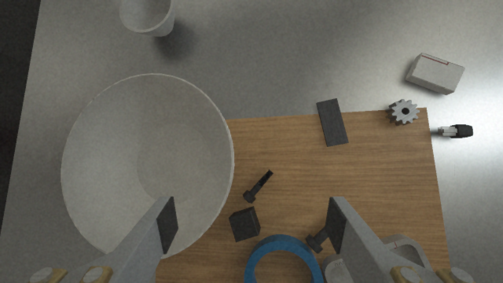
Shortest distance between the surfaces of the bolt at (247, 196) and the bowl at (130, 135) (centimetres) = 3.3cm
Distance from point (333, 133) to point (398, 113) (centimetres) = 8.2cm
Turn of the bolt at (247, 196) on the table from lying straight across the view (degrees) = 49°
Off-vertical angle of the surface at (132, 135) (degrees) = 51°
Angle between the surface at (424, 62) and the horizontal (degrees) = 0°
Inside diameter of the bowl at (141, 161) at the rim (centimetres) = 21.6cm
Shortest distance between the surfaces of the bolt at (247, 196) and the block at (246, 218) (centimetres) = 0.5cm
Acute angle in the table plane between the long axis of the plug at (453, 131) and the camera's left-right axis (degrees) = 1°
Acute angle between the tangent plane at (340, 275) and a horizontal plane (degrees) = 0°
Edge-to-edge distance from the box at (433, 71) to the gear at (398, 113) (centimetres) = 3.3cm
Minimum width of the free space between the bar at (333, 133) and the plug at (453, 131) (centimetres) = 11.2cm
